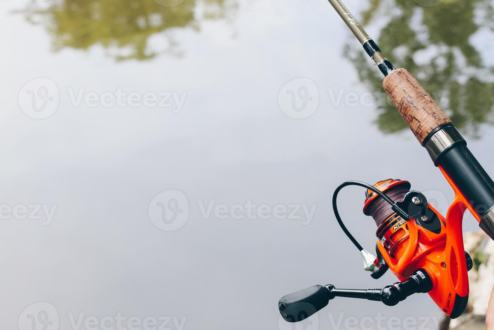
### What's the actual width across the black handle knob? Use a full sentence.
The physical width of the black handle knob comes out to 2.0cm.

### What's the actual width across the orange reel body? Use a full sentence.
The physical width of the orange reel body comes out to 7.5cm.

### What's the actual width across the spinning reel at (400,253)? Use a full sentence.
The physical width of the spinning reel at (400,253) comes out to 11.5cm.

### I need the length of the black handle knob. Use a full sentence.
The estimated length of the black handle knob is 4.5cm.

### Roughly how long would you say the reel handle at (327,292) is? Use a full sentence.
The longest visible dimension of the reel handle at (327,292) is 11.6cm.

### how long the orange reel body in real life
Use a full sentence.
Tip to tip, the orange reel body measures about 11.5cm.

### How far apart are the cork rod grip at (432,120) and the reel handle at (327,292) in real space, point to point? Use a full sentence.
The cork rod grip at (432,120) and the reel handle at (327,292) sit about 14.9cm from each other.

